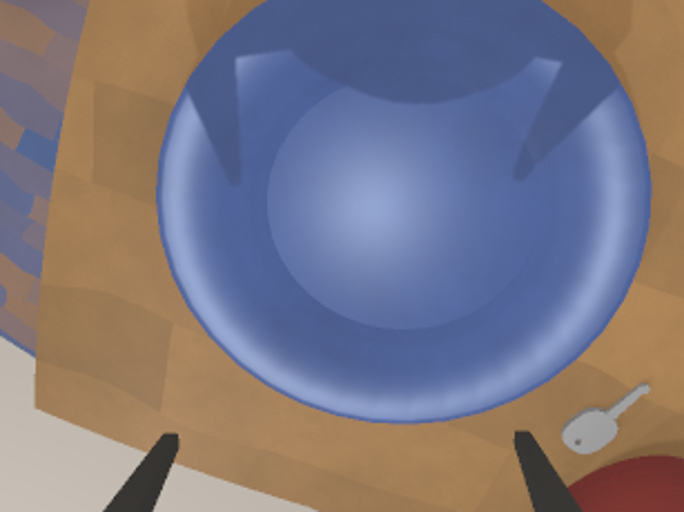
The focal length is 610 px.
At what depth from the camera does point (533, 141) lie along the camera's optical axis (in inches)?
8.73

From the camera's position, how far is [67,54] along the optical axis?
227mm

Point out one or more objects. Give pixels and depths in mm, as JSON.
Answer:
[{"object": "plate", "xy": [404, 192], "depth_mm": 237}, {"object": "key", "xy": [598, 424], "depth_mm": 279}]

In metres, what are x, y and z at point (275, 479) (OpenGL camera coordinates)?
(-0.038, -0.121, -0.317)

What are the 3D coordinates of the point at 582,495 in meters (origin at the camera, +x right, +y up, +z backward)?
(0.127, -0.127, -0.291)

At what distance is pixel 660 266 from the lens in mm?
243

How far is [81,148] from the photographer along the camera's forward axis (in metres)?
0.244

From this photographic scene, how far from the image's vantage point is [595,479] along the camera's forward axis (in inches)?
11.50

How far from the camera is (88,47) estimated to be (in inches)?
8.88

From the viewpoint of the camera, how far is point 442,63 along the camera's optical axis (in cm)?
21.2

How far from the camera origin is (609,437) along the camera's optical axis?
28.3 cm
